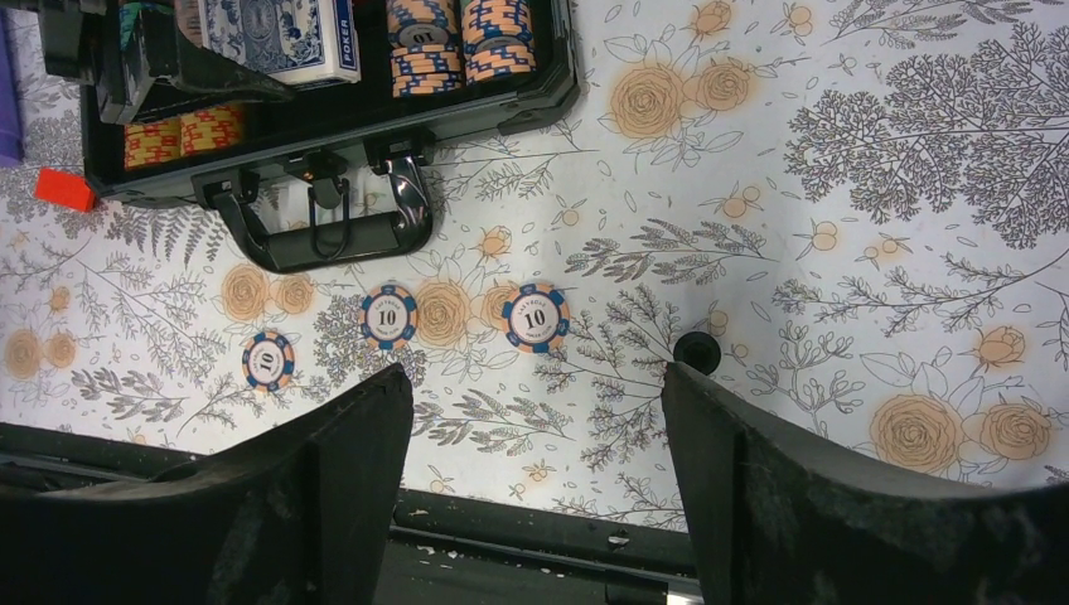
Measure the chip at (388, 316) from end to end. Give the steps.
Actual size ≈ 4.0 cm
Opposite edges: (388, 285), (388, 349)
Size in the image = 349 - 285 = 64 px
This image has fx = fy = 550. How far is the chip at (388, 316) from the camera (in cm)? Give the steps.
Depth = focal length * actual size / size in the image = 550 * 4.0 / 64 = 34.4 cm
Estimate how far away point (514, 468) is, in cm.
31.4
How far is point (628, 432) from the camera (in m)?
0.298
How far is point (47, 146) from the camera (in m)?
0.424
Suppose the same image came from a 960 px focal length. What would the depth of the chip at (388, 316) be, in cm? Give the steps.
Depth = focal length * actual size / size in the image = 960 * 4.0 / 64 = 60.0 cm
